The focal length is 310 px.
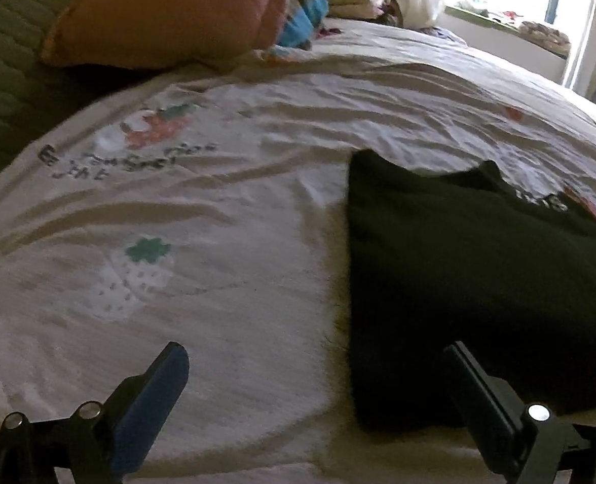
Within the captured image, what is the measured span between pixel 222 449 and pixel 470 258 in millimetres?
189

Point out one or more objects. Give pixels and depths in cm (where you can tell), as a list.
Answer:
- black shirt (490, 283): 17.2 cm
- bedsheet (222, 221): 23.3 cm
- soft pink pillow (172, 4)

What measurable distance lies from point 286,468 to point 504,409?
10.0 centimetres

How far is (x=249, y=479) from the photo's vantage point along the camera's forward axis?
0.109 m

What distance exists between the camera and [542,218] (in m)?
0.246

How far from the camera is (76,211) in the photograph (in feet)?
0.767

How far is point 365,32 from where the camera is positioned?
1.003 m

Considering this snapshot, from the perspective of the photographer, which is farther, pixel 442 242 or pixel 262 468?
pixel 442 242

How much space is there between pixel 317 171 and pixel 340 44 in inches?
27.97

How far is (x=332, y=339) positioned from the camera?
170 millimetres

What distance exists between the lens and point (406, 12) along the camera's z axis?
5.892 feet

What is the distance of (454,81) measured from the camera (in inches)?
19.73

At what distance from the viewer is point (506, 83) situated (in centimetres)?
73.2

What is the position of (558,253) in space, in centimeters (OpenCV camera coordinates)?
(23.4, 0.6, 21.0)

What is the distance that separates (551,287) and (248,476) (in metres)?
0.238

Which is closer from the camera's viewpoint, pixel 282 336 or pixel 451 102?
pixel 282 336

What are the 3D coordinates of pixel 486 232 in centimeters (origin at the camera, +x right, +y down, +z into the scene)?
(15.0, -1.0, 21.8)
